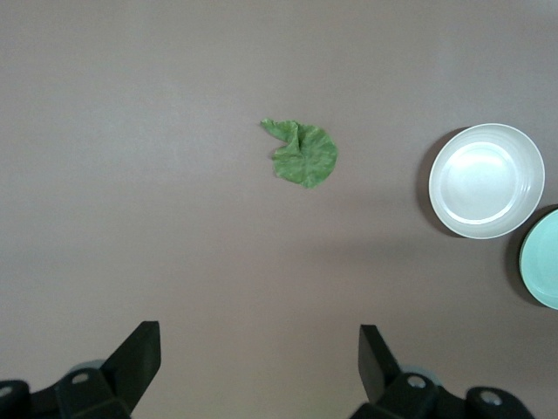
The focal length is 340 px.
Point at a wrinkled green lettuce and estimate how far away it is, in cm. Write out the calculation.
Pixel: (302, 153)
Edge pixels: (288, 181), (303, 124)
Span in the image = sqrt((303 - 288)^2 + (181 - 124)^2) = 59 px
Physical span ≈ 10.1 cm
Distance from the camera = focal length * physical span / span in the image = 340 * 10.1 / 59 = 58.2 cm
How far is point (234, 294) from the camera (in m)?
0.63
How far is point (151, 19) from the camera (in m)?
0.56
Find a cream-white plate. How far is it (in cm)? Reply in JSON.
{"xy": [486, 180], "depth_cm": 59.4}
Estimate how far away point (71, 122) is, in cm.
58.5
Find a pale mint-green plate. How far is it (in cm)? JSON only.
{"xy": [545, 259], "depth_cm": 61.4}
